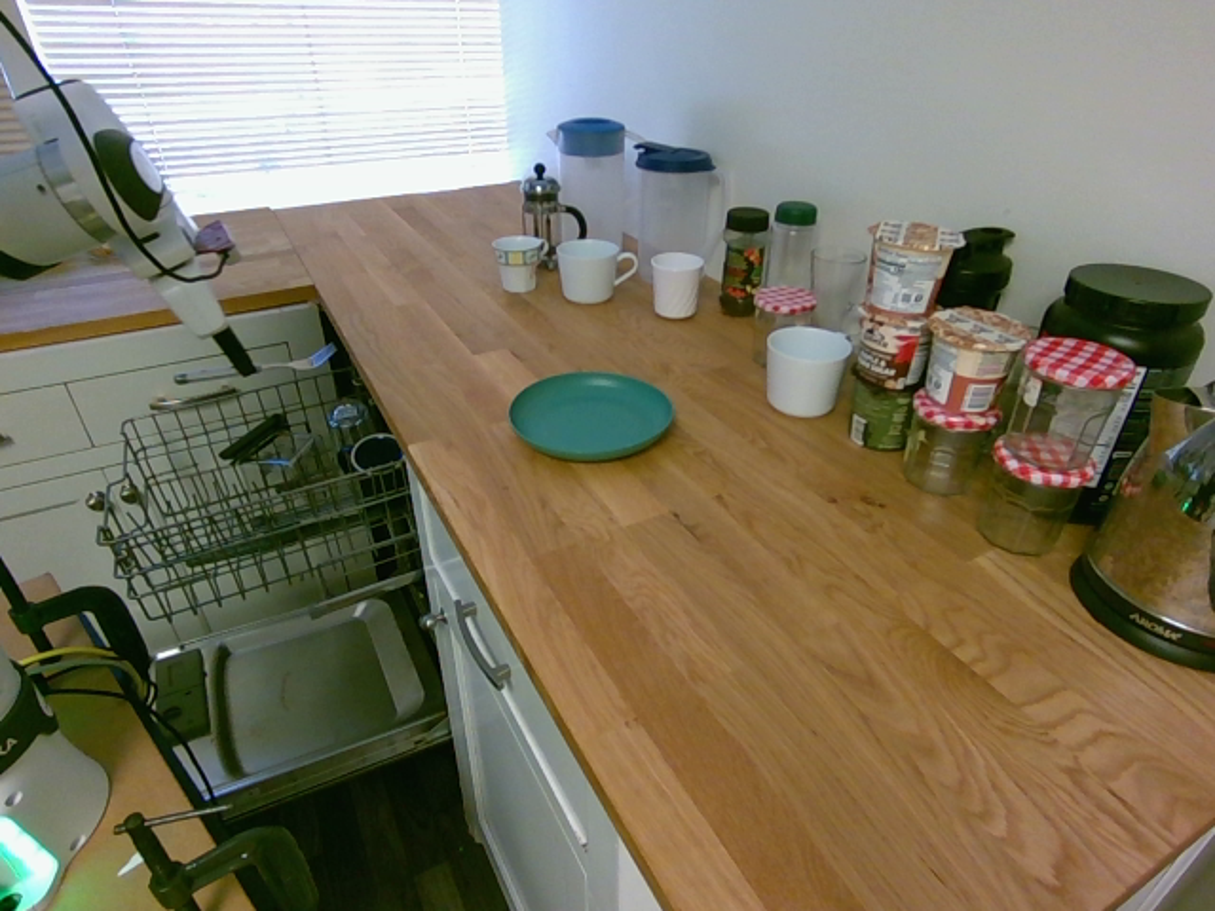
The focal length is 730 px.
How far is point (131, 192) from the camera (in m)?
0.691
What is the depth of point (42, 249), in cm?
68.8
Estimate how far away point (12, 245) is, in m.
0.673
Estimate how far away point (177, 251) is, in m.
0.776
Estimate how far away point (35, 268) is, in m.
0.706
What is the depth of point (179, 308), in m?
0.794
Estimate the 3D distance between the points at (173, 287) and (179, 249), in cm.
4.1
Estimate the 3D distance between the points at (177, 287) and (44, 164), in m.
0.157
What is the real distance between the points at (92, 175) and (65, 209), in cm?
4.1
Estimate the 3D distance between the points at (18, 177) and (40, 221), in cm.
3.9
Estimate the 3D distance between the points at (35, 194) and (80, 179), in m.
0.041
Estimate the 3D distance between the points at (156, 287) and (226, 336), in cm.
13.5
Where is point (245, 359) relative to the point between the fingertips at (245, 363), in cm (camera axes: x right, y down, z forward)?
0.7, -0.3, -1.4
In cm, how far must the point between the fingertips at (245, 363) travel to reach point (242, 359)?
1.7
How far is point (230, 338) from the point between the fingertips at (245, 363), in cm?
5.0
